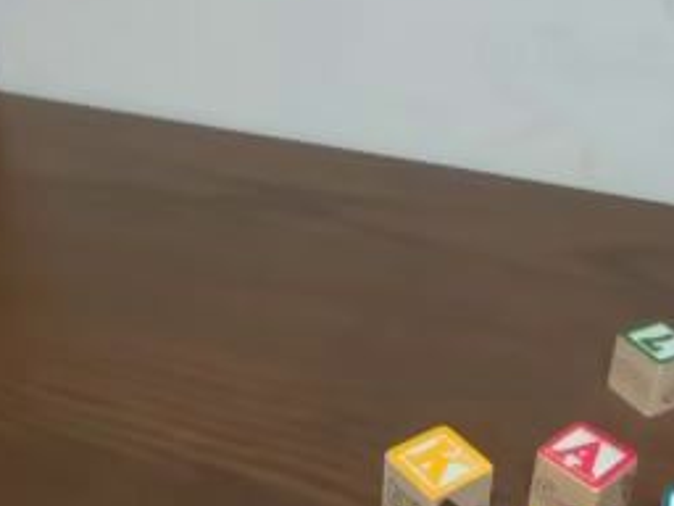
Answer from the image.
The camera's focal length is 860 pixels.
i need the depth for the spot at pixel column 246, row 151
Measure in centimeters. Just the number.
65
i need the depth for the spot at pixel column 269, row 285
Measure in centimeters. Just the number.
48
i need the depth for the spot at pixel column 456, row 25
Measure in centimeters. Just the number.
59
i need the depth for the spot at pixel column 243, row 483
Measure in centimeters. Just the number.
35
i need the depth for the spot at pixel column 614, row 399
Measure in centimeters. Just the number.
39
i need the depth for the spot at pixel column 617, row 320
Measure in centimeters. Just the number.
45
